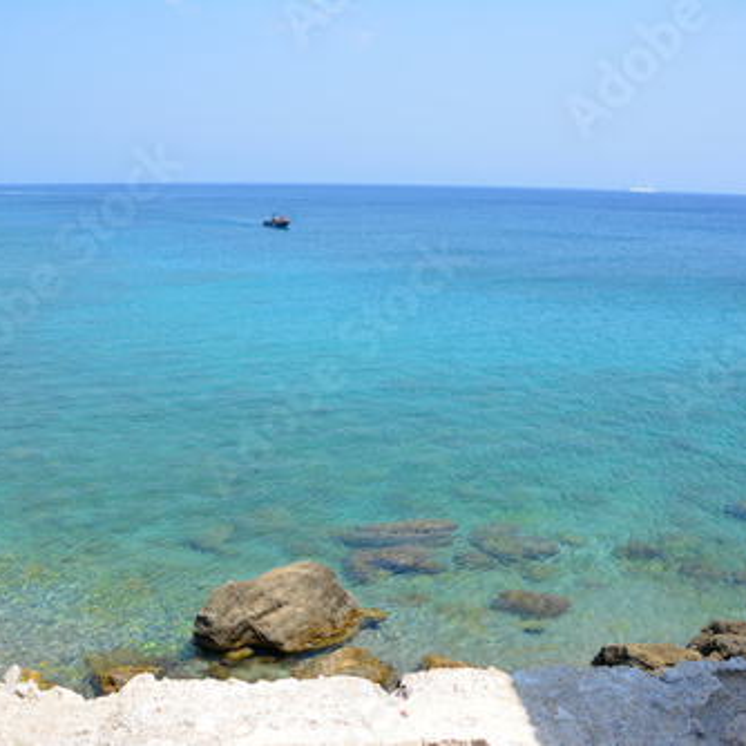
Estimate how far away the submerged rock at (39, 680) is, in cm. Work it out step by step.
Edges: (20, 670), (55, 686)
Actual span ≈ 42.6 cm
Span in the image = √((55 − 20)² + (686 − 670)²) = 38 px
Focal length ≈ 780 px
Distance from the camera = focal length × actual span / span in the image = 780 × 42.6 / 38 = 874.4 cm
